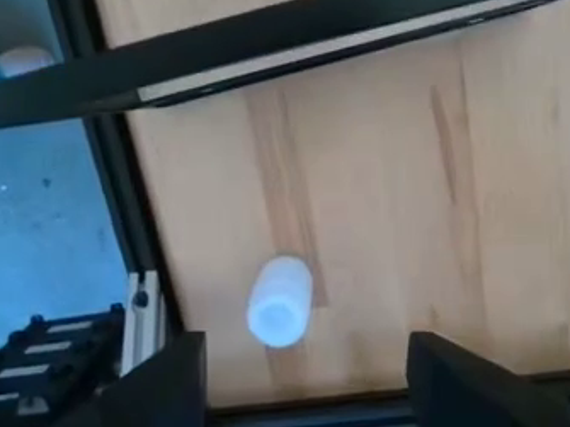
**Compute the distance from the fingertips to the white bottle at pixel (x=278, y=310). Measure in inches. A rough figure will do. Answer in a sentence.**
The fingertips are 7 in from the white bottle at pixel (x=278, y=310).

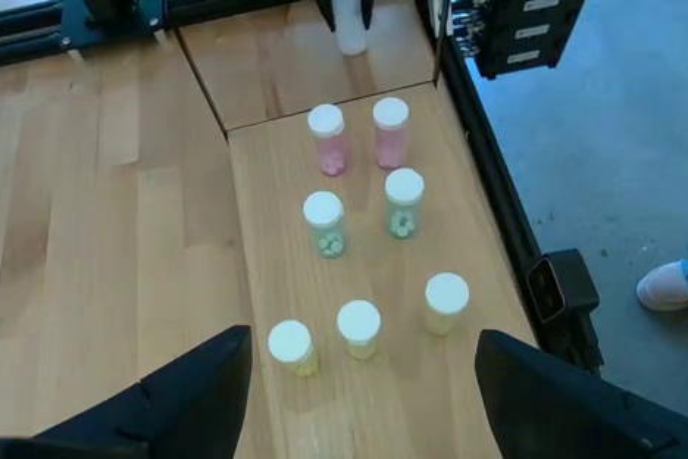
**Compute the distance from the fingertips to the white cap at pixel (x=405, y=181). Measure in inches. A rough figure will do. Answer in a sentence.**
The fingertips are 9 in from the white cap at pixel (x=405, y=181).

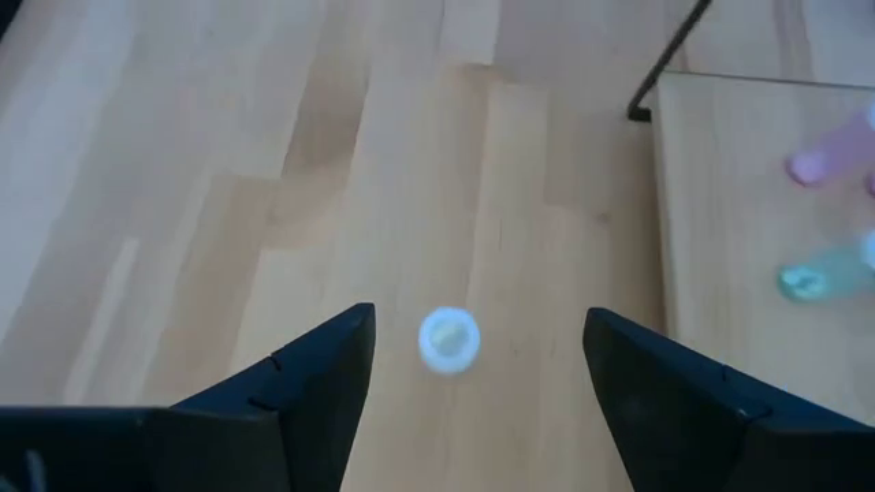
**Compute the distance from the fingertips to the white cap at pixel (x=447, y=330). Measure in inches. A rough figure will do. Answer in a sentence.**
The fingertips are 5 in from the white cap at pixel (x=447, y=330).

